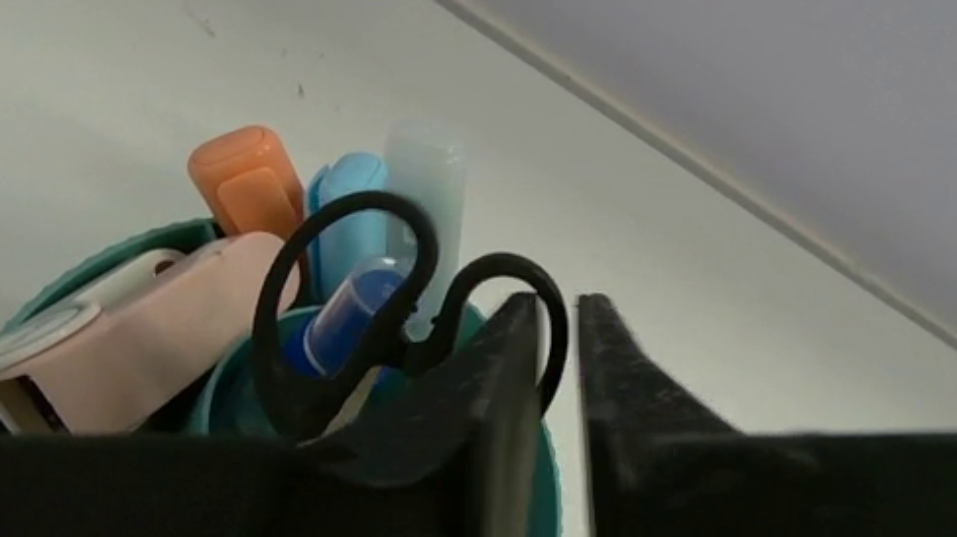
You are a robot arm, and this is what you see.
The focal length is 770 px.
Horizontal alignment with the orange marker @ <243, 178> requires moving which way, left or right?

left

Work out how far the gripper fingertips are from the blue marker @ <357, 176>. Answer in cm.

7.6 cm

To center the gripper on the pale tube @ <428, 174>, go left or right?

left

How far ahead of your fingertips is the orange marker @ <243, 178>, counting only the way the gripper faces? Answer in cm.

4.9 cm

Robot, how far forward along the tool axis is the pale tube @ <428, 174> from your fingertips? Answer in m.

0.059 m

